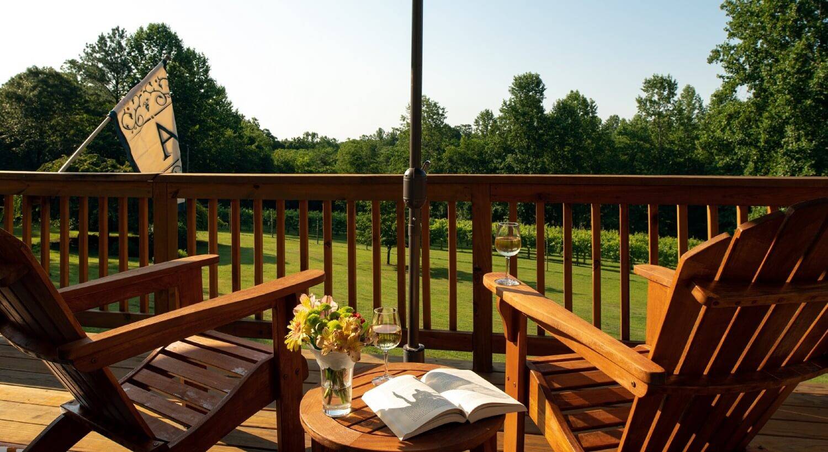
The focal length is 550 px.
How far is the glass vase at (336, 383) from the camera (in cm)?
132.6
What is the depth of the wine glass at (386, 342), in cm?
141.3
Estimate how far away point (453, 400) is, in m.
1.328
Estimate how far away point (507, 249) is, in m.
1.945
